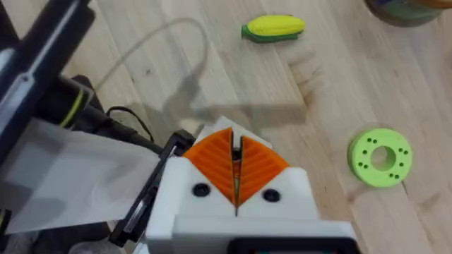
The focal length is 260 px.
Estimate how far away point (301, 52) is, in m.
0.394
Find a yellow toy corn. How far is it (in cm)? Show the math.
Pixel: (275, 29)
Edge pixels: (241, 31), (304, 24)
Size in the image = √((304 − 241)² + (31 − 24)²) = 63 px
Actual size ≈ 9.0 cm
Depth = focal length × actual size ÷ size in the image = 260 × 9.0 ÷ 63 = 37.1 cm
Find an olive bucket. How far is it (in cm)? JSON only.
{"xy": [402, 10], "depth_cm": 34.7}
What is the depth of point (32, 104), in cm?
9.9
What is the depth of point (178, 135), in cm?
20.6
